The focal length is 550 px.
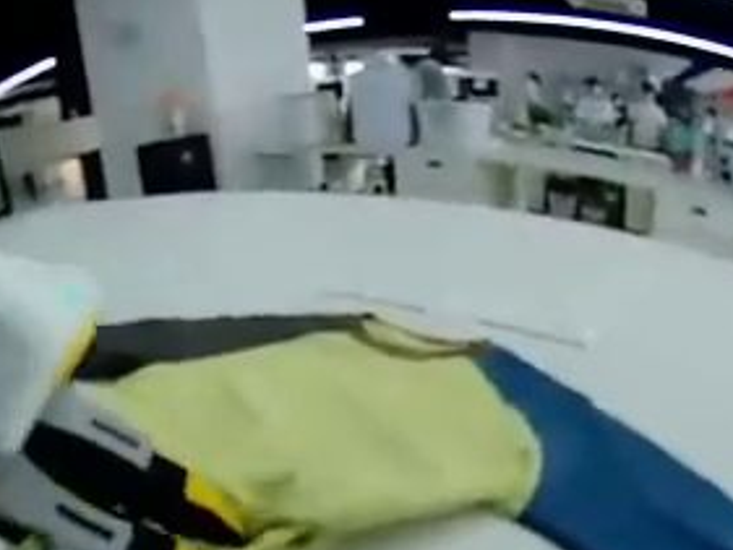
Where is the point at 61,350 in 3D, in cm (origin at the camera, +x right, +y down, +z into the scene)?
(-10.3, 2.1, 16.6)

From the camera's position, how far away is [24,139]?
15.509 feet

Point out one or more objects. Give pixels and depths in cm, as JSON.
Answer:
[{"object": "white pillar", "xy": [183, 32], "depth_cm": 281.9}, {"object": "yellow garment", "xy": [353, 436], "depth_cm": 32.6}, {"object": "blue sleeve", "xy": [692, 540], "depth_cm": 25.6}]

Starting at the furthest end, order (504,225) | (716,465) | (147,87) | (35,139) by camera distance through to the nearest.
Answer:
1. (35,139)
2. (147,87)
3. (504,225)
4. (716,465)

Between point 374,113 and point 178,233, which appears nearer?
point 178,233

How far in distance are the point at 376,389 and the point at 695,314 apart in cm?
47.7

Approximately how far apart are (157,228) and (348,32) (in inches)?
228.38

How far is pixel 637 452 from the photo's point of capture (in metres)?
0.338

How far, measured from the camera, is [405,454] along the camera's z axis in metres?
0.307

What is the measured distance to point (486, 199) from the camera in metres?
2.522

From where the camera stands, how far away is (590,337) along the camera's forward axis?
0.521 meters

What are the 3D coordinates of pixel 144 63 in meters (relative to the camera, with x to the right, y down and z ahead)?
(-1.199, -1.351, 2.965)

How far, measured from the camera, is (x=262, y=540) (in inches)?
9.59

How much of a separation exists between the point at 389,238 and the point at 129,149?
9.312ft

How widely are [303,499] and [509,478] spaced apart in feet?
0.394

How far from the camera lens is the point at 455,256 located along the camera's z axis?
76.0 cm

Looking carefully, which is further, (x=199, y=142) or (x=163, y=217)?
(x=199, y=142)

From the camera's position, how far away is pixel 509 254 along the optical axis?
0.781 meters
